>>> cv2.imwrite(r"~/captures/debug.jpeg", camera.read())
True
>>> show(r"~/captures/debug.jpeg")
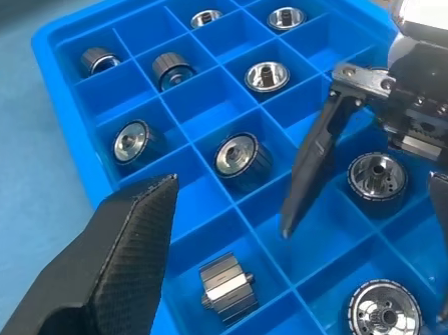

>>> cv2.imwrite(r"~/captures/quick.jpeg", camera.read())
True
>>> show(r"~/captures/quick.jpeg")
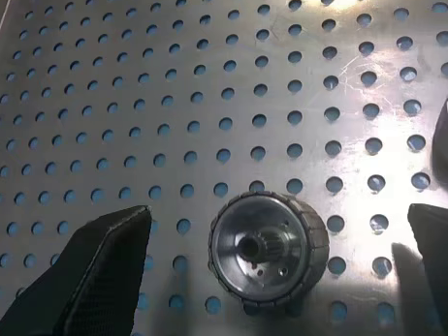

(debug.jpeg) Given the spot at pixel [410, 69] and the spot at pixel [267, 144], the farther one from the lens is the spot at pixel [267, 144].
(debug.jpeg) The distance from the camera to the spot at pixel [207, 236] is 22.5cm.
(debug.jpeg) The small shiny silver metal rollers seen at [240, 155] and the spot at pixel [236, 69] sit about 8.5cm from each other.
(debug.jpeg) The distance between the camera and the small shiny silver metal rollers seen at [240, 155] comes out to 25.2cm.
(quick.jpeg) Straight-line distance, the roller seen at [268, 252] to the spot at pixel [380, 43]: 10.1cm.
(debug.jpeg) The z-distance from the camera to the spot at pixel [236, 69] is 30.2cm.
